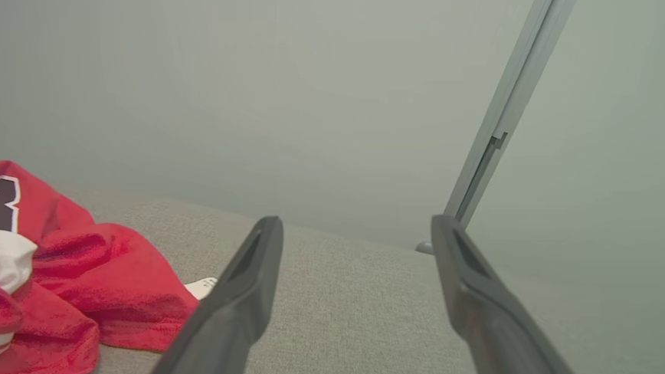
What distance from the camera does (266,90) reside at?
2.191 feet

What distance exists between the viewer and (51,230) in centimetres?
25.7

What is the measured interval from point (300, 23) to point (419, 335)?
1.693ft

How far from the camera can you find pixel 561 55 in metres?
0.642

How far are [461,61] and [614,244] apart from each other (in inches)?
21.95

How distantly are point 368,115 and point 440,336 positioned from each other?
44.6 cm

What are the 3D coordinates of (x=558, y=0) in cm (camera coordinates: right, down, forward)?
(38.6, -32.0, 60.9)

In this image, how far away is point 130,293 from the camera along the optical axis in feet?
0.793

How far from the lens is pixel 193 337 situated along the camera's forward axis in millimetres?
71

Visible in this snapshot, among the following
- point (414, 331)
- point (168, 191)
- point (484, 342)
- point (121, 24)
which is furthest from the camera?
point (168, 191)

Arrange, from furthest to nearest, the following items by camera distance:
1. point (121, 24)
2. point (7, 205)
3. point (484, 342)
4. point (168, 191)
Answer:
point (168, 191) > point (121, 24) > point (7, 205) > point (484, 342)

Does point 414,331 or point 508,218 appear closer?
point 414,331

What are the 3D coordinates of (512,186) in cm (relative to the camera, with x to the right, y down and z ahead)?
(37.1, -0.1, 74.3)

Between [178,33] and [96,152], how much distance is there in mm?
272

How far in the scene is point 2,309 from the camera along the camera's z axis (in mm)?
185

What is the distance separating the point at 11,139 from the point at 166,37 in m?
0.350

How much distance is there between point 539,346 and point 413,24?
0.642m

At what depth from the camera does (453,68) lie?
2.125ft

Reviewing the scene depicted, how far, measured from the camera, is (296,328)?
0.969 ft

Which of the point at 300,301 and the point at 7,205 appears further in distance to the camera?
the point at 300,301

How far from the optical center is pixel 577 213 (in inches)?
29.82

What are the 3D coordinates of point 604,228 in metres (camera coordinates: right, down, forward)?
(0.599, 0.092, 0.766)
